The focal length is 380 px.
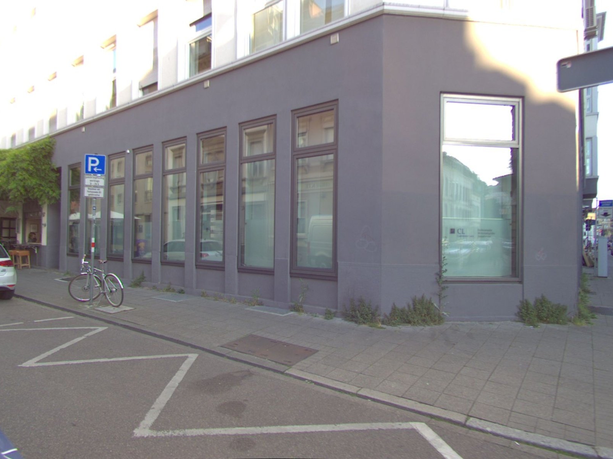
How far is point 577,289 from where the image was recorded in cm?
690

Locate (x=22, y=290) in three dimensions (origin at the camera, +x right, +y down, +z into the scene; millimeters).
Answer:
(-7913, 1662, 10133)

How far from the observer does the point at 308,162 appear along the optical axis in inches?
307

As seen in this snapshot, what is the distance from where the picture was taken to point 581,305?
696cm

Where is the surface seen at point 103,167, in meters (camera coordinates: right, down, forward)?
(-4.40, -1.30, 8.01)

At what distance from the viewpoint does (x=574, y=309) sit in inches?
273

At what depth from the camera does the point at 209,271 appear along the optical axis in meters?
8.85

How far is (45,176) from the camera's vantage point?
13865 mm

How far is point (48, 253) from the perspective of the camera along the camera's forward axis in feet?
47.0

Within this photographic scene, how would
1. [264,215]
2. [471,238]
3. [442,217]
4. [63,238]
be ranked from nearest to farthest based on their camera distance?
[442,217]
[471,238]
[264,215]
[63,238]

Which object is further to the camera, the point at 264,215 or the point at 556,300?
the point at 264,215

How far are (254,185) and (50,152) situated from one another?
1029cm

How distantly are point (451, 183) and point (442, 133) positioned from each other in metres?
0.94

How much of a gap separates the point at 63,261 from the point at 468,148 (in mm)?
13433

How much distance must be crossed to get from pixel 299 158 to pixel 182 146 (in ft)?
14.3

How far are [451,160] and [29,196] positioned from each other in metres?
14.4

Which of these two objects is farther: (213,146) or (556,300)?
(213,146)

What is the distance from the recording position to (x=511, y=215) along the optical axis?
719 cm

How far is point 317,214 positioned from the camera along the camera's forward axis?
7.64 m

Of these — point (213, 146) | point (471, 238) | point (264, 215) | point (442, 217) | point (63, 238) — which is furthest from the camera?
point (63, 238)

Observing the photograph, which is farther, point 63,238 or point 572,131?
point 63,238

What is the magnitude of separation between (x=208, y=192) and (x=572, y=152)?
7580mm

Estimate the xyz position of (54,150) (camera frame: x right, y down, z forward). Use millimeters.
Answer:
(-9597, -2925, 13937)
